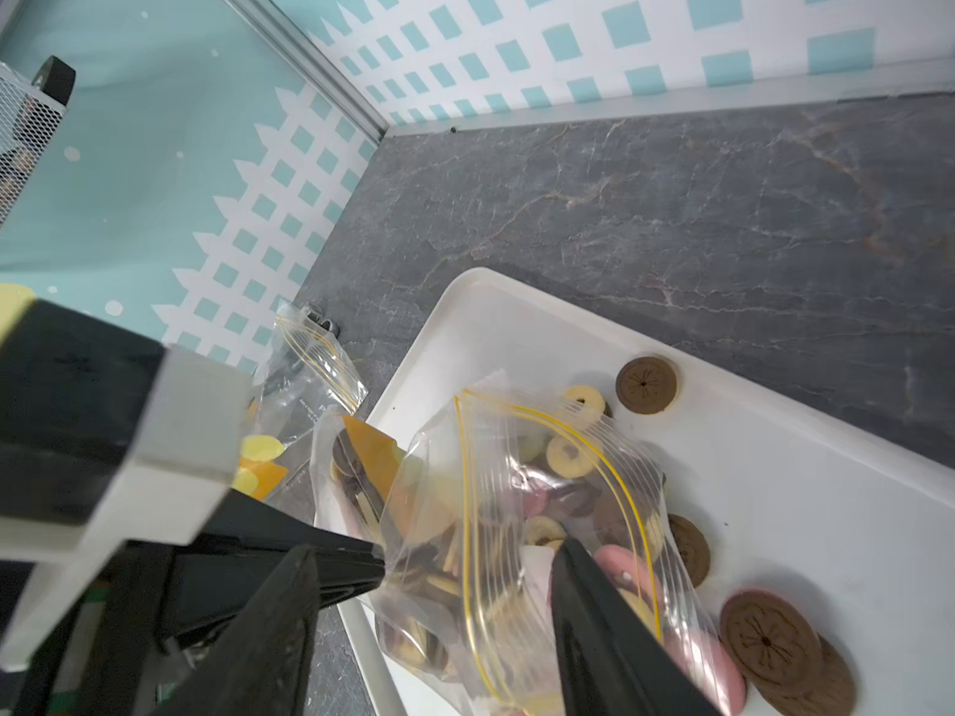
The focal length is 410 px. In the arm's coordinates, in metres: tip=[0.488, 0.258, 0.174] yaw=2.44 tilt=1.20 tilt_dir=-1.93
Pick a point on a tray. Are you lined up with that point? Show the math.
Tray: pixel (832, 517)
Spot straight below the gripper: (646, 617)
Offset right in the picture: about 0.081 m
Offset up in the picture: about 0.030 m
Picture right, in the arm's axes = (cos(yaw), sin(yaw)) = (cos(2.44), sin(2.44)) = (-0.764, 0.645)
Picture up, in the arm's axes = (-sin(yaw), cos(yaw)) = (-0.645, -0.764)
Move = offset right * picture right + offset up * picture up = 0.081 * (-0.764, 0.645) + 0.030 * (-0.645, -0.764) = (-0.081, 0.029) m
Target = tip + move = (0.488, 0.258) + (-0.081, 0.029) = (0.407, 0.287) m
Length of the move = sqrt((-0.081)^2 + 0.029^2) = 0.086 m
Lined up (within 0.02 m)? 0.086 >= 0.02, so no
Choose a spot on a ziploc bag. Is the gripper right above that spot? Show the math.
Ziploc bag: pixel (311, 381)
Spot straight below the gripper: (646, 617)
Offset right in the picture: about -0.272 m
Offset up in the picture: about 0.205 m
Picture right, in the arm's axes = (cos(yaw), sin(yaw)) = (cos(2.44), sin(2.44)) = (-0.764, 0.645)
Picture up, in the arm's axes = (-sin(yaw), cos(yaw)) = (-0.645, -0.764)
Move = offset right * picture right + offset up * picture up = -0.272 * (-0.764, 0.645) + 0.205 * (-0.645, -0.764) = (0.076, -0.332) m
Target = tip + move = (0.488, 0.258) + (0.076, -0.332) = (0.564, -0.074) m
Length of the move = sqrt(0.076^2 + (-0.332)^2) = 0.341 m
Lined up (within 0.02 m)? 0.341 >= 0.02, so no
